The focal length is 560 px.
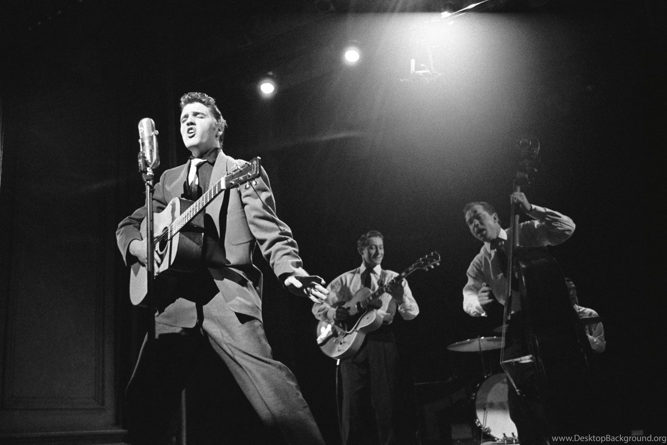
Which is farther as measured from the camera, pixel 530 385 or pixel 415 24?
pixel 415 24

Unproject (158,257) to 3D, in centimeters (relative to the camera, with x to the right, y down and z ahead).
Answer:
(-81, 16, 259)

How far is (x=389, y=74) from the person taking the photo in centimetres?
611

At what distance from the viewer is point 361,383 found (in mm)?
5242

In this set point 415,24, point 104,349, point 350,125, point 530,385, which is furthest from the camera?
point 350,125

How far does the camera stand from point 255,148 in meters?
6.16

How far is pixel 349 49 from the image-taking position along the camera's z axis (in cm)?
570

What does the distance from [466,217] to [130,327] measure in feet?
12.1

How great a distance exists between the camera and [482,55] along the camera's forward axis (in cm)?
590

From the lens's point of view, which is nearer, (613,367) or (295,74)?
(613,367)

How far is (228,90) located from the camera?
5.84 metres

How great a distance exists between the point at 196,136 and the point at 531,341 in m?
1.99

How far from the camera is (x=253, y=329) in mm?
2377

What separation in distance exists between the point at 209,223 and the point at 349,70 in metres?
3.82

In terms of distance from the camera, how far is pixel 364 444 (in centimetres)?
509

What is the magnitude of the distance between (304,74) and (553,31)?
2.57m

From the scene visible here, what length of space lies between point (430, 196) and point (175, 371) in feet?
14.4

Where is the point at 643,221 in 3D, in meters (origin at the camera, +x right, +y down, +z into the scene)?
(2.88, -0.01, 5.19)

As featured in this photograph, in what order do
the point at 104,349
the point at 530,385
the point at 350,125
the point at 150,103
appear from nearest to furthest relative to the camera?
1. the point at 530,385
2. the point at 104,349
3. the point at 150,103
4. the point at 350,125

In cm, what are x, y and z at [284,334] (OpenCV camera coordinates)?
(-50, 114, 571)

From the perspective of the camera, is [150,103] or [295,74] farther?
[295,74]

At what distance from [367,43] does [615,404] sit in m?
4.25

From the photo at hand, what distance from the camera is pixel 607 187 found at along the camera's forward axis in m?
5.45
